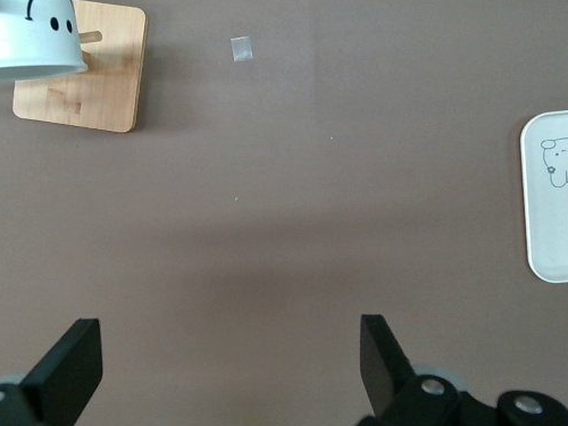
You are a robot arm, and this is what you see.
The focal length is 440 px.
Laterally, the cup lies away from the gripper tips by 0.158 metres left.
The approach-axis offset between the TCP and the cup is 0.135 metres.
In image space, the end effector points at the cup after moving up.
